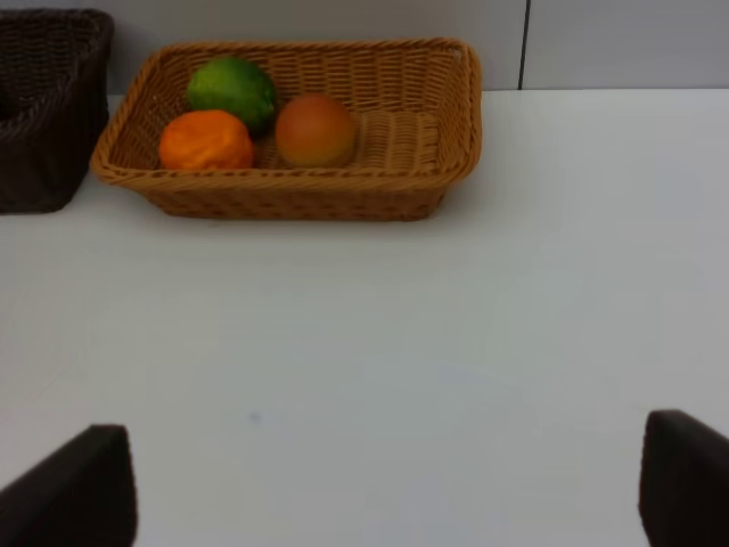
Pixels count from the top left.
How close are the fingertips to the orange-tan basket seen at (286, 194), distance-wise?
Around 16 inches to the orange-tan basket seen at (286, 194).
